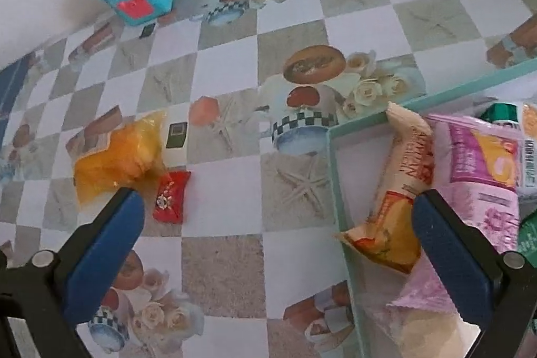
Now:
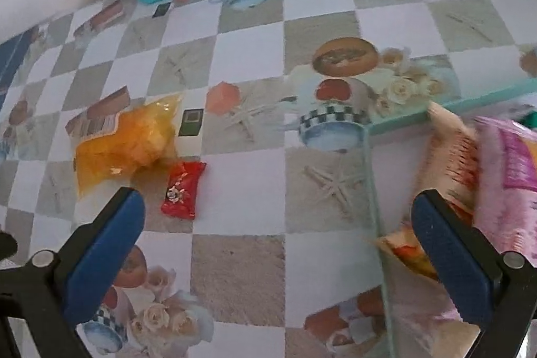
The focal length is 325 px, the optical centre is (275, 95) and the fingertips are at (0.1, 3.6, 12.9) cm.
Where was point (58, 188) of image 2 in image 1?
[61, 203]
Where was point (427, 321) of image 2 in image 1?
[388, 310]
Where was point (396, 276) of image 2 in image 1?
[365, 268]
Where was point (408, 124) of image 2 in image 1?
[370, 125]
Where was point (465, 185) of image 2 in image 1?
[422, 179]
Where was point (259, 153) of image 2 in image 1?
[238, 160]
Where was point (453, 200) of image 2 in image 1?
[409, 195]
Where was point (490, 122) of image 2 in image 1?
[441, 119]
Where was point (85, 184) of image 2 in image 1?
[84, 196]
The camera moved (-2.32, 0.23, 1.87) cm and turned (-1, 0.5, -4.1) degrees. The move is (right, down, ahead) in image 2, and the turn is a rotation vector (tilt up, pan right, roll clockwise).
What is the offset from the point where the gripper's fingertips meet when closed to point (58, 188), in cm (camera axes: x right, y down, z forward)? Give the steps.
Same point in image 1: (61, 203)
Lens distortion: too large to triangulate
Estimated depth ≈ 26.0 cm
Right of the camera ≈ -21.6 cm
Down from the camera ≈ 9.3 cm
Offset = (right, down, depth) - fingertips = (-21.6, 9.3, 26.0) - (0.1, 3.6, 12.9) = (-21.7, 5.7, 13.1) cm
Between the fingers? no
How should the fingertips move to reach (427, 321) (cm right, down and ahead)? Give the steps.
Same point in image 1: (388, 310)
Lens distortion: too large to triangulate
Estimated depth ≈ 11.8 cm
Right of the camera ≈ 7.5 cm
Down from the camera ≈ 11.2 cm
Offset = (right, down, depth) - fingertips = (7.5, 11.2, 11.8) - (0.1, 3.6, 12.9) = (7.4, 7.6, -1.1) cm
Between the fingers? no
